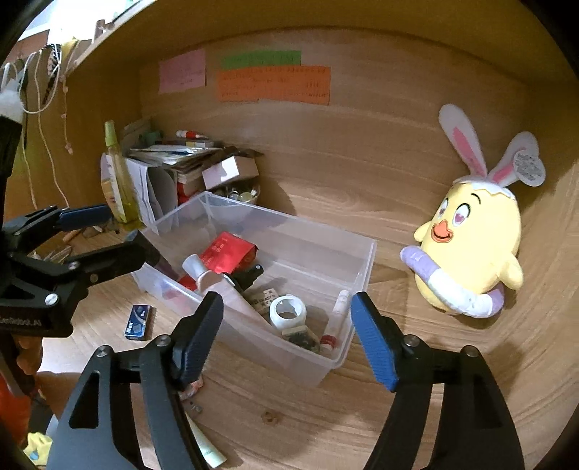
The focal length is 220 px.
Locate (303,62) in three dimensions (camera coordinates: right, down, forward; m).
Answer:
(0.028, -0.272, 0.261)

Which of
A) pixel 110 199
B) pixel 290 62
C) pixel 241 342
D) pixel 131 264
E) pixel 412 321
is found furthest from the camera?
pixel 110 199

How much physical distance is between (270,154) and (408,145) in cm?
23.0

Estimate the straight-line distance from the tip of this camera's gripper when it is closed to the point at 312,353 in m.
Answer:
0.046

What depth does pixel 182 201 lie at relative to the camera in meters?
0.370

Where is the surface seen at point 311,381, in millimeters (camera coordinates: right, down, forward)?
(25, 132, 177)

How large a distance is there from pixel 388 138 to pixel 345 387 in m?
0.325

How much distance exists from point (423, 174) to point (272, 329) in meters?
0.304

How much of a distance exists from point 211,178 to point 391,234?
0.324 m

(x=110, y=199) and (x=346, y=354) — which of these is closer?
(x=346, y=354)

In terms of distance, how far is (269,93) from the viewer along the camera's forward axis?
0.311 meters

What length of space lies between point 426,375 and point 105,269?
14.9cm

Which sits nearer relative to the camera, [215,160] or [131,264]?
[131,264]

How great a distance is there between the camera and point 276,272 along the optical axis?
303 millimetres

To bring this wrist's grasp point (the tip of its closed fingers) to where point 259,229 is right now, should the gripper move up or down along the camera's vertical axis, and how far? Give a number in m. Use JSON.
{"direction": "up", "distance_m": 0.052}

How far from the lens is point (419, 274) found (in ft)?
0.706

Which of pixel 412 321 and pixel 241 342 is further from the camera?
pixel 412 321

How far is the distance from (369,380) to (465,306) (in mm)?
124

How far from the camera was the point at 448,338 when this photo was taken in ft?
0.682

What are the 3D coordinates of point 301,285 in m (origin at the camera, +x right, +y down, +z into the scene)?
(0.022, 0.059, 0.286)

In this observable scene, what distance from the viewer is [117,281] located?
26.5 centimetres

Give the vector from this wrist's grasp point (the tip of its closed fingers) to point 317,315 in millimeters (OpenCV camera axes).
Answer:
(36, 51, 120)

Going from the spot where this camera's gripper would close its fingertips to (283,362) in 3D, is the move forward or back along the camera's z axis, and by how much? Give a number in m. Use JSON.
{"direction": "forward", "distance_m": 0.036}

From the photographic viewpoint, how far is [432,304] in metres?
0.225

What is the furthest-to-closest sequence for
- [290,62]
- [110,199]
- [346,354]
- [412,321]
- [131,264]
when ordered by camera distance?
[110,199], [290,62], [412,321], [346,354], [131,264]

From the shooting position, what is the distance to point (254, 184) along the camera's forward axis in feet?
1.294

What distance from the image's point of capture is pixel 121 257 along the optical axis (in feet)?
0.335
